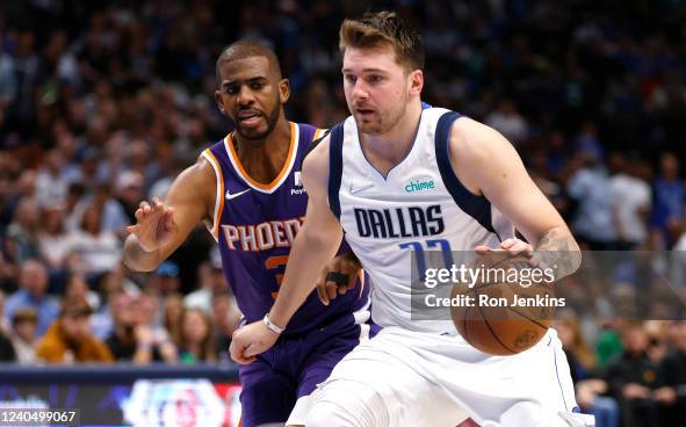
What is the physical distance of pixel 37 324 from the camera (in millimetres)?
10284

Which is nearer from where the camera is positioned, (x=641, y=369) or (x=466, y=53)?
(x=641, y=369)

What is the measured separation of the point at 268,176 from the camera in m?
5.64

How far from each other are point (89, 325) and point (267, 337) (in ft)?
16.5

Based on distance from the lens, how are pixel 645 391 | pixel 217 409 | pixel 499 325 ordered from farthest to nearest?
pixel 645 391, pixel 217 409, pixel 499 325

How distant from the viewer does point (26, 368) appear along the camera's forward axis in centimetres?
845

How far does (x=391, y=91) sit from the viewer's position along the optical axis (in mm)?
4659

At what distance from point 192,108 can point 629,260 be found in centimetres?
610

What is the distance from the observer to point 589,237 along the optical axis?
1450cm

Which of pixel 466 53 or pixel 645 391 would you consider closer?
pixel 645 391

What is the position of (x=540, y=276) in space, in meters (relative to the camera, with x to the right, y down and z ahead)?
(0.70, 0.22, 4.17)

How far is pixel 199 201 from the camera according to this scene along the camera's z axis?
5627 millimetres

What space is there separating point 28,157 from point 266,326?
25.8ft

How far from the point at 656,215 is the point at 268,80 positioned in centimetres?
1042

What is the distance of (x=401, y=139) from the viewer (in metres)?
4.78

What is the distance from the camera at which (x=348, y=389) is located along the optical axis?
179 inches

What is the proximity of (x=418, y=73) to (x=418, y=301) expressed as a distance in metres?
0.92

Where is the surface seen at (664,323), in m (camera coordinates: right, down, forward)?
(2.92, 1.00, 10.73)

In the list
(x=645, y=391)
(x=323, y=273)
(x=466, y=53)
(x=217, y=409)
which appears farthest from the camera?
(x=466, y=53)

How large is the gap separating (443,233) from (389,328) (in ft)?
1.59

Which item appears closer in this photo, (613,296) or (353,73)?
(353,73)

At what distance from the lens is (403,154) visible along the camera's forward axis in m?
4.78

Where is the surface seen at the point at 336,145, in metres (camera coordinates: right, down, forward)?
(-0.03, -0.28, 4.95)
